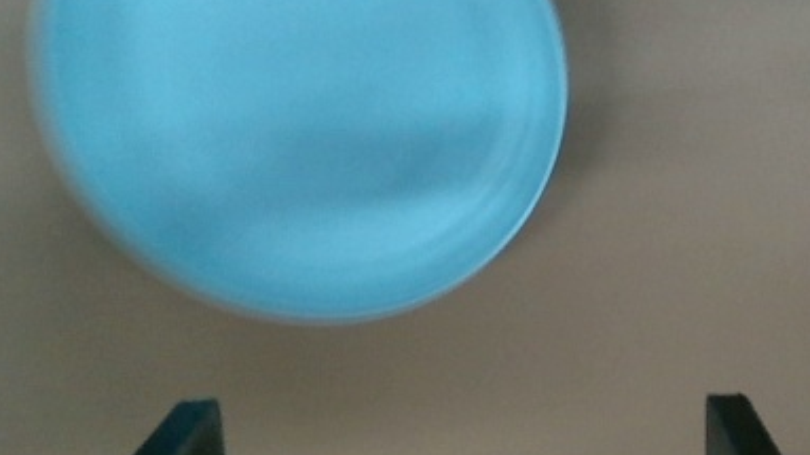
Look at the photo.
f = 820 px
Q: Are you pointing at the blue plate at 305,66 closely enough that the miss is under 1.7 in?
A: no
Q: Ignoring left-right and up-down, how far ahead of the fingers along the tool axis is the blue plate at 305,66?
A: The blue plate at 305,66: 17.3 cm.
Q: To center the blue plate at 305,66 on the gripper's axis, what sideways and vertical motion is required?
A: Shift 7.4 cm to the left and 5.7 cm up.
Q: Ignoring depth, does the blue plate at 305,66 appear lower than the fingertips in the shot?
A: No.
